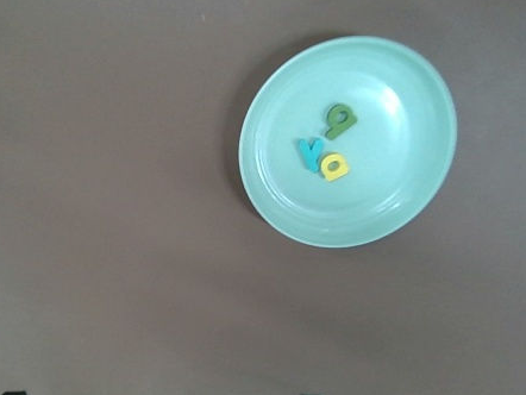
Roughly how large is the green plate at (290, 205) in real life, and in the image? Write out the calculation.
Physical span ≈ 19.7 cm
Opposite edges: (259, 212), (436, 71)
Span in pixels = √((436 - 259)² + (212 - 71)²) = 226 px
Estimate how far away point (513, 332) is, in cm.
53.2
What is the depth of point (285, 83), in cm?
41.7
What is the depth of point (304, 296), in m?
0.523
